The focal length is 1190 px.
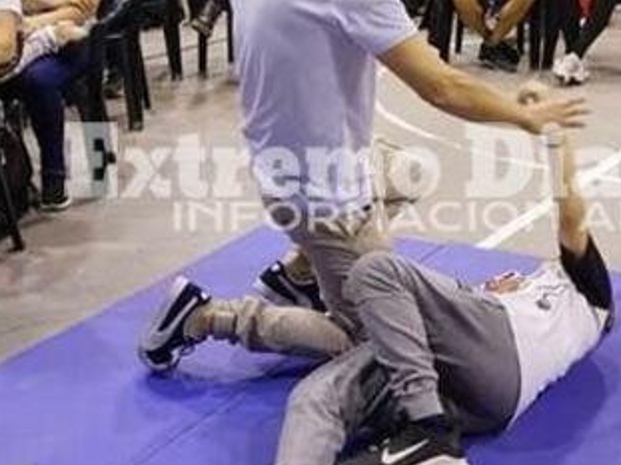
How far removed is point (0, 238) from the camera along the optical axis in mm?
3913

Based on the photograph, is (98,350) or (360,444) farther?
(98,350)

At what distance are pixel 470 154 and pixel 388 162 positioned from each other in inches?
60.7

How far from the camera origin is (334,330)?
2784mm

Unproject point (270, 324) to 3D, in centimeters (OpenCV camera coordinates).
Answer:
(-9, 21, 283)

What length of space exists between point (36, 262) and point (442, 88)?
1.76 m

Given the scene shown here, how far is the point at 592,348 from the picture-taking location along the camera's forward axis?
293 centimetres

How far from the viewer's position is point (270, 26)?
7.92 ft

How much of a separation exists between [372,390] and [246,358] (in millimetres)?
605

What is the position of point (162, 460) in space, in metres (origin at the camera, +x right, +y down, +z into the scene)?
(-0.31, 0.48, 2.57)

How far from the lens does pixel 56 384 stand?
9.61 feet

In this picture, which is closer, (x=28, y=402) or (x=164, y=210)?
(x=28, y=402)

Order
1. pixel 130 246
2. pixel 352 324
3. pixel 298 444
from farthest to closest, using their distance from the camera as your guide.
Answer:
pixel 130 246 → pixel 352 324 → pixel 298 444

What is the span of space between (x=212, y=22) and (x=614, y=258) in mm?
3186

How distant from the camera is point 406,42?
2366 mm

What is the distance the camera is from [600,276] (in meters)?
2.85

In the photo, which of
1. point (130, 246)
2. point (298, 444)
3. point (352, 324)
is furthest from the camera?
point (130, 246)

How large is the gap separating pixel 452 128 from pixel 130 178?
1476mm

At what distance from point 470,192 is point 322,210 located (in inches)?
73.4

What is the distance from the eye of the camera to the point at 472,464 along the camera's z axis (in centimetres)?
250

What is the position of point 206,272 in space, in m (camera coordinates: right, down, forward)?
(-0.31, 0.12, 3.61)

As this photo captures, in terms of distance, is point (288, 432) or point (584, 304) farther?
point (584, 304)

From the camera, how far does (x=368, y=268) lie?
2.45m
